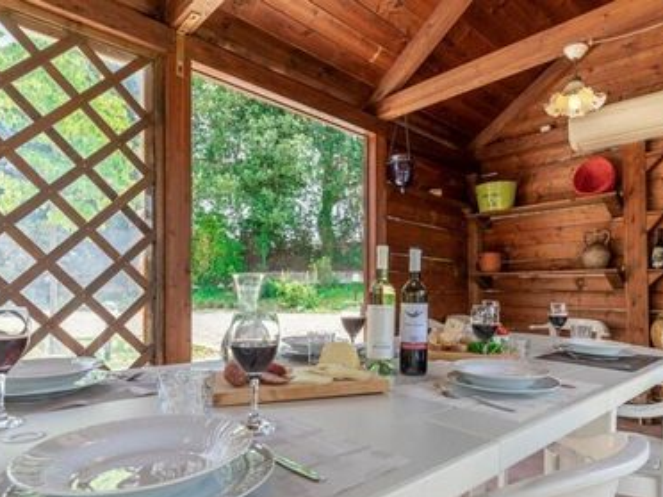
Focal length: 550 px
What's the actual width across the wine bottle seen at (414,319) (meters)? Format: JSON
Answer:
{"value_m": 0.07}
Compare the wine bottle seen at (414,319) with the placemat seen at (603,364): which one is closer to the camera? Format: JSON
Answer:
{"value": "wine bottle"}
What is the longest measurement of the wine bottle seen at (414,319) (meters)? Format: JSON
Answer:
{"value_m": 0.29}
